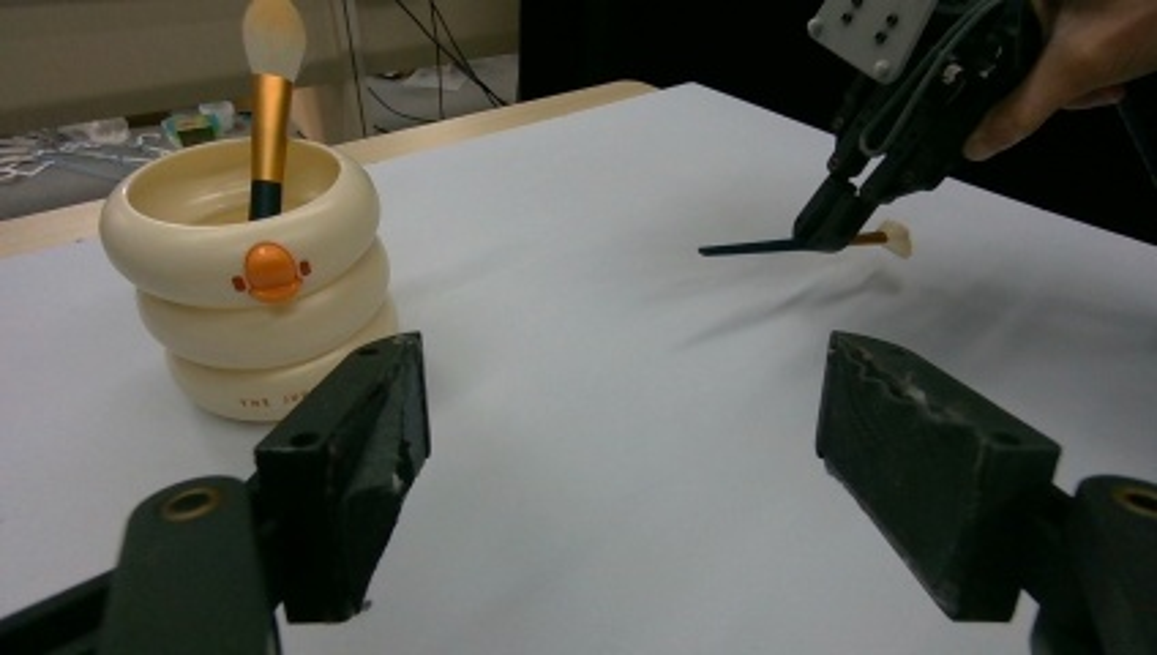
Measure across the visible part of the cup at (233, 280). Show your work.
True size ≈ 10.1 cm
Opposite edges: (148, 327), (378, 201)
Size in the image = √((378 - 148)² + (327 - 201)²) = 262 px
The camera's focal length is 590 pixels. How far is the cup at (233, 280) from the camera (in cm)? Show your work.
Distance from the camera = focal length × true size / size in the image = 590 × 10.1 / 262 = 22.7 cm
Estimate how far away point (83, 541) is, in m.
0.215
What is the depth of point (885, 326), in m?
0.354
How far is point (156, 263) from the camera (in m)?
0.208
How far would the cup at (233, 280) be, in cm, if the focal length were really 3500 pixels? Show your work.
Distance from the camera = focal length × true size / size in the image = 3500 × 10.1 / 262 = 134.9 cm
